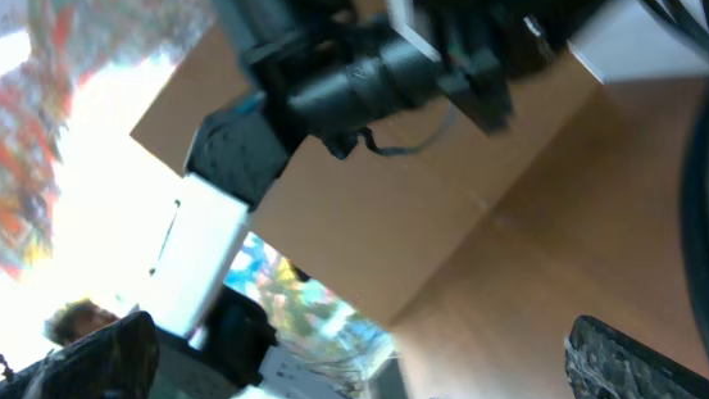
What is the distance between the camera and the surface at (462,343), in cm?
78.9 cm
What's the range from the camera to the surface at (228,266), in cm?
35.2 cm
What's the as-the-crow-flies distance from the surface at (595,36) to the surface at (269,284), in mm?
2330 mm
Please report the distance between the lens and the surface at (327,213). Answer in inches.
39.8 in
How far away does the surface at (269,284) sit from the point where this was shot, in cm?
273.0 cm
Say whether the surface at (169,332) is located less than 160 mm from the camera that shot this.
No
